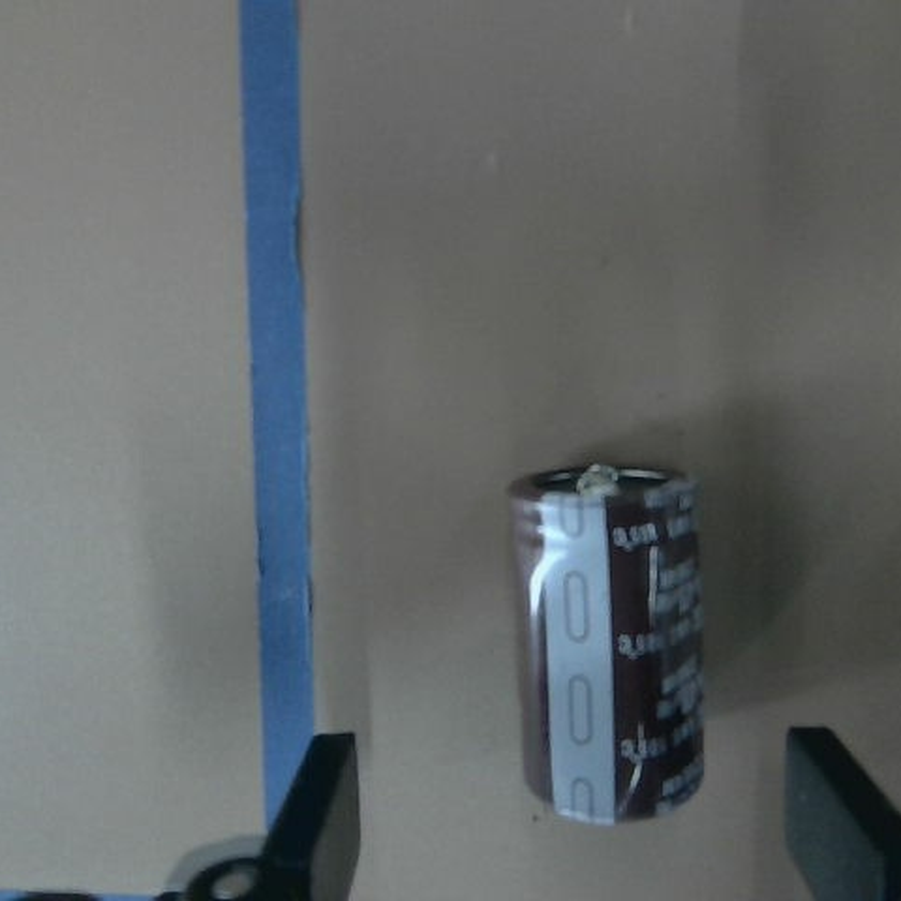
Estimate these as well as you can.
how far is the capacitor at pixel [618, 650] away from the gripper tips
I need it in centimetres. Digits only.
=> 4.4
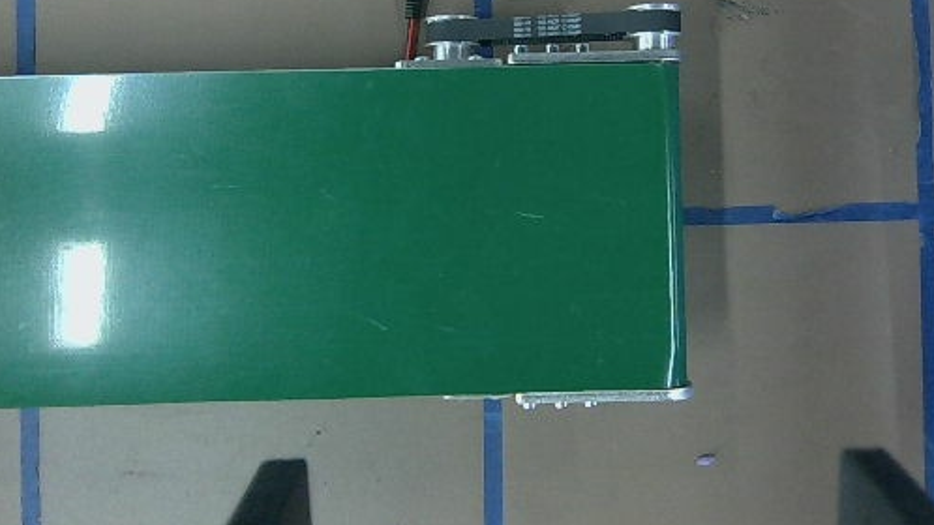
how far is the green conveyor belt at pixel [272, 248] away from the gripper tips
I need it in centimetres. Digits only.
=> 26.6
